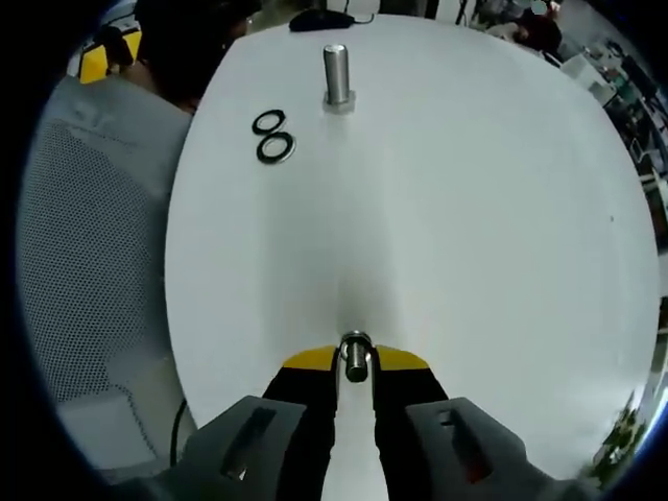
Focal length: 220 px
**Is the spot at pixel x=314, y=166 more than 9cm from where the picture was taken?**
yep

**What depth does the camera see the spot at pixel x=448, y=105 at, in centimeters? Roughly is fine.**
about 18cm

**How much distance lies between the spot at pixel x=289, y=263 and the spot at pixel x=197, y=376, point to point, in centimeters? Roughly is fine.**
about 14cm

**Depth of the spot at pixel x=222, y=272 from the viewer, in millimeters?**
about 154mm

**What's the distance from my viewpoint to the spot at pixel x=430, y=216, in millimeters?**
about 157mm

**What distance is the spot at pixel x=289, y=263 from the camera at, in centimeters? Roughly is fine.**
about 15cm

